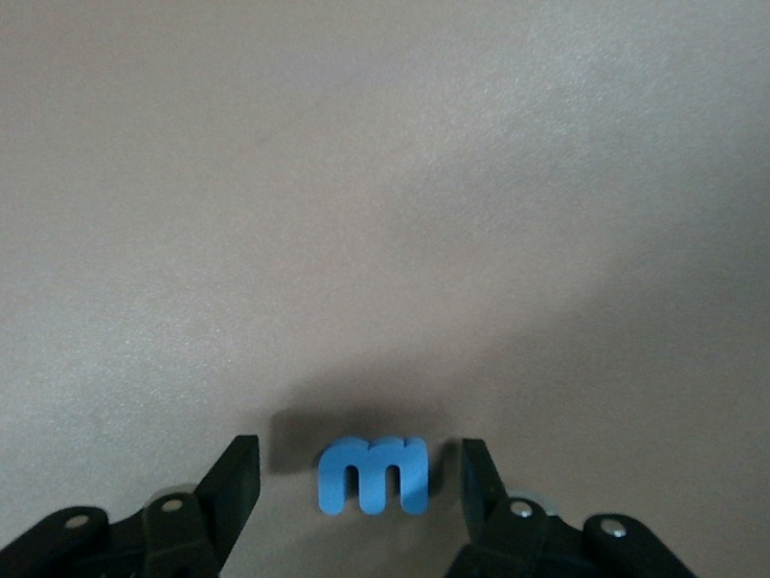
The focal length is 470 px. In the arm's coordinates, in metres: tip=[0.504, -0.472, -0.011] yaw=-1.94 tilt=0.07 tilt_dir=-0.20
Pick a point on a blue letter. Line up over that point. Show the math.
Blue letter: pixel (374, 475)
Spot straight below the gripper: (359, 470)
Error right in the picture ≈ 0.006 m
Error up in the picture ≈ 0.004 m
Picture right, in the arm's axes = (cos(yaw), sin(yaw)) = (cos(-1.94), sin(-1.94)) = (-0.361, -0.933)
Picture up, in the arm's axes = (-sin(yaw), cos(yaw)) = (0.933, -0.361)
Move = error right × picture right + error up × picture up = 0.006 × (-0.361, -0.933) + 0.004 × (0.933, -0.361) = (0.002, -0.007) m
Target = tip + move = (0.504, -0.472) + (0.002, -0.007) = (0.506, -0.479) m
Length of the move = √(0.002² + (-0.007)²) = 0.007 m
Lined up to begin with (within 0.02 m)? 0.007 < 0.02, so yes
